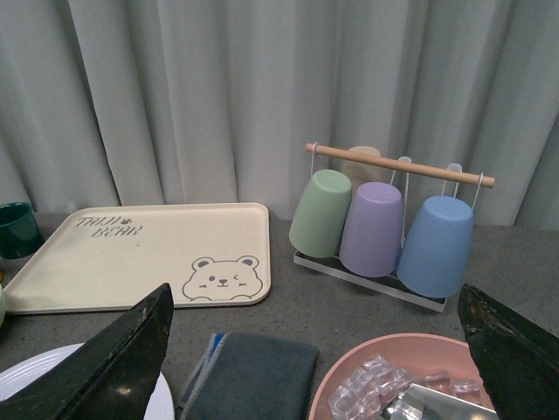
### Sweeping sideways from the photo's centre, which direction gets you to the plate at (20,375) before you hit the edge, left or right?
left

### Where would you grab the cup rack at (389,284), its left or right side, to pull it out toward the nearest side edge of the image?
right

